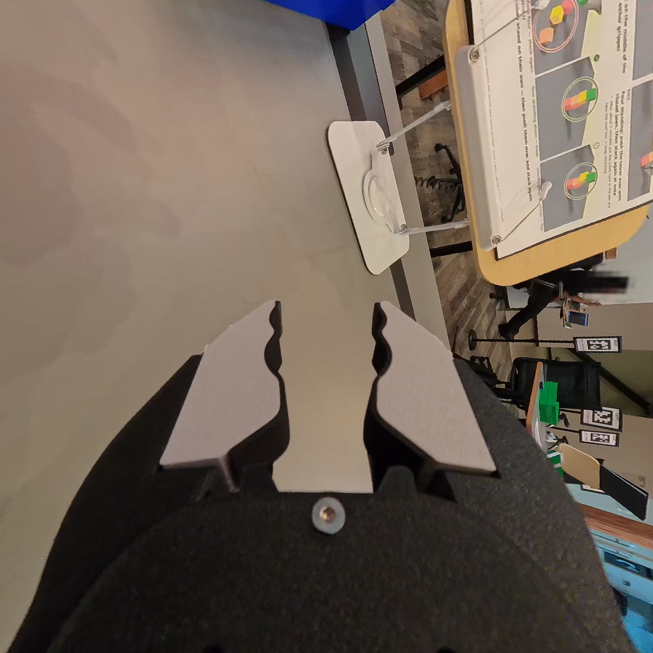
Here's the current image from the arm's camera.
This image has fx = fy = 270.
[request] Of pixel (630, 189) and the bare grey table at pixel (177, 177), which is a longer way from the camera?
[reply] I'd go with pixel (630, 189).
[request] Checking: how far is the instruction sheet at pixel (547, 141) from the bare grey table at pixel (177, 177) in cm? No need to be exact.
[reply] roughly 41cm
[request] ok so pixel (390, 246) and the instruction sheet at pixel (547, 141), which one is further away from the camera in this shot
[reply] Pixel (390, 246) is the farther one.
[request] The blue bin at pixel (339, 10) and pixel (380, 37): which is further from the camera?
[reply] I think pixel (380, 37).
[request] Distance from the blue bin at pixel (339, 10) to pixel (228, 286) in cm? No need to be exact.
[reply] About 41cm.
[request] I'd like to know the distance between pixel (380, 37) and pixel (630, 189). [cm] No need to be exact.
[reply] approx 47cm
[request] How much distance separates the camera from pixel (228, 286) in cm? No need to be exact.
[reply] That's 27cm.
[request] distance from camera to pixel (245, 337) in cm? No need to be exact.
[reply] Around 10cm.
